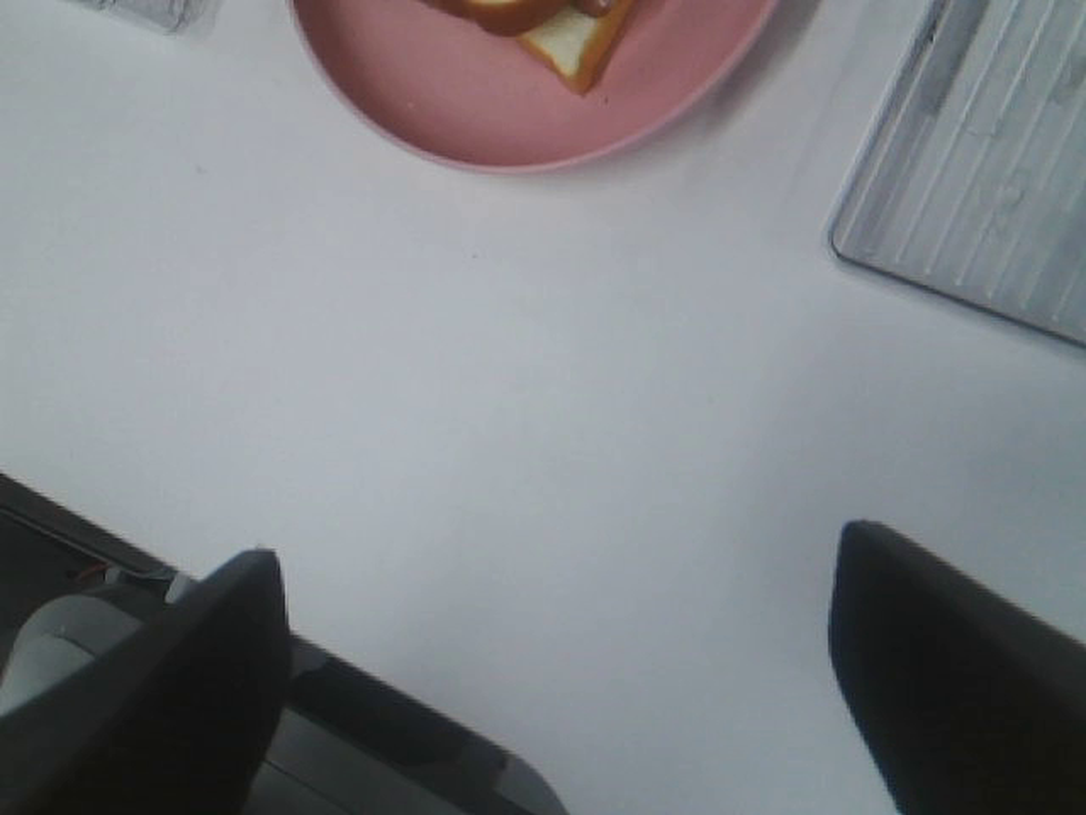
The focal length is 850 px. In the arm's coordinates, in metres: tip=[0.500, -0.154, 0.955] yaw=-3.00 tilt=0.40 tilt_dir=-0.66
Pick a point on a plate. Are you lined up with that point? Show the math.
Plate: pixel (447, 89)
Where the gripper would land: (688, 415)
Offset right in the picture ≈ -0.101 m
Offset up in the picture ≈ 0.131 m
Picture right, in the arm's axes = (cos(yaw), sin(yaw)) = (cos(-3.00), sin(-3.00)) = (-0.990, -0.141)
Picture up, in the arm's axes = (-sin(yaw), cos(yaw)) = (0.141, -0.990)
Move = offset right × picture right + offset up × picture up = -0.101 × (-0.990, -0.141) + 0.131 × (0.141, -0.990) = (0.118, -0.115) m
Goal = tip + move = (0.500, -0.154) + (0.118, -0.115) = (0.618, -0.269) m
Distance to move = √(0.118² + (-0.115)²) = 0.165 m
Lined up (within 0.02 m)? 0.165 ≥ 0.02, so no
